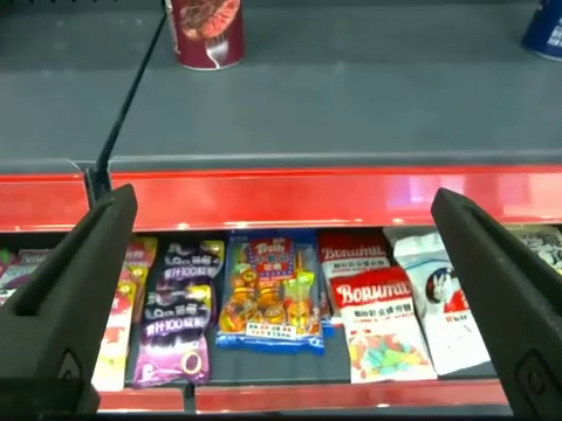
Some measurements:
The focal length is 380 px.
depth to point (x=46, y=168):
9.4 in
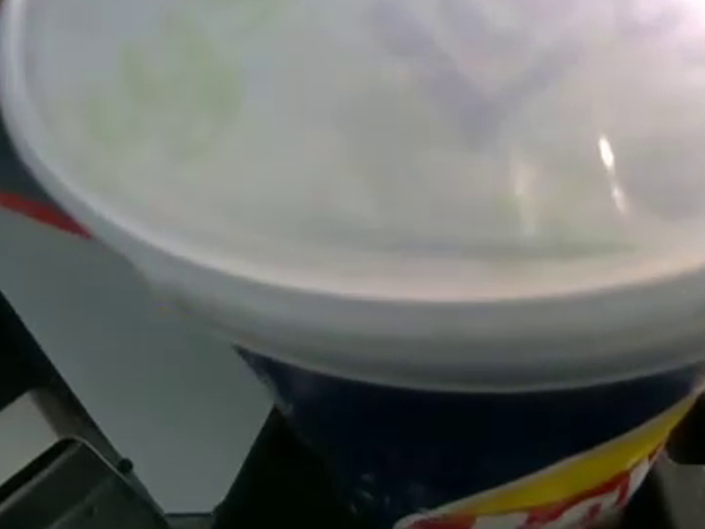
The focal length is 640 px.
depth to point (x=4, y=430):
17.8 in
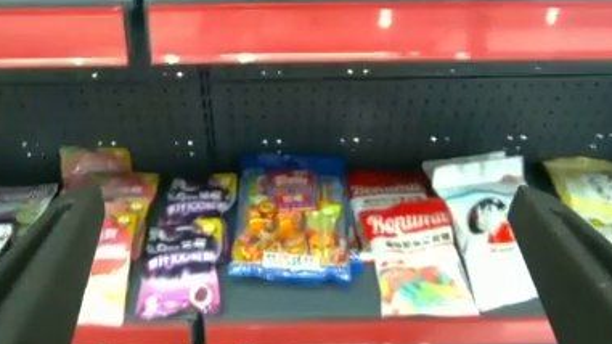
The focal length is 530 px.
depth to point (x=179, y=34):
14.8 in
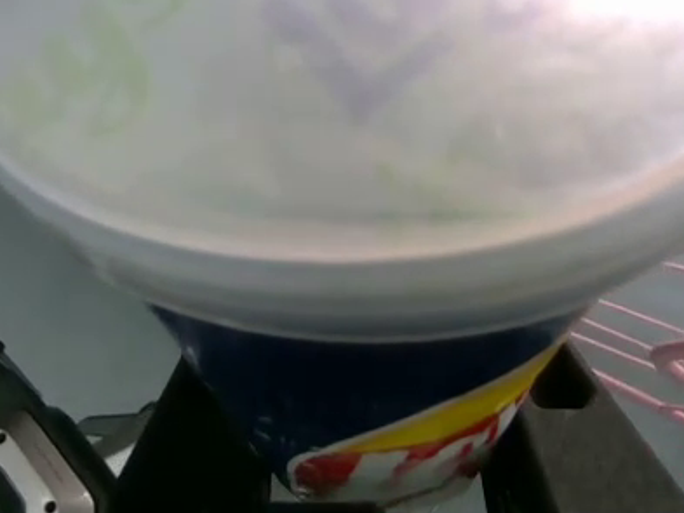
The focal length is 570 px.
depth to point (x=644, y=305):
45.1 in
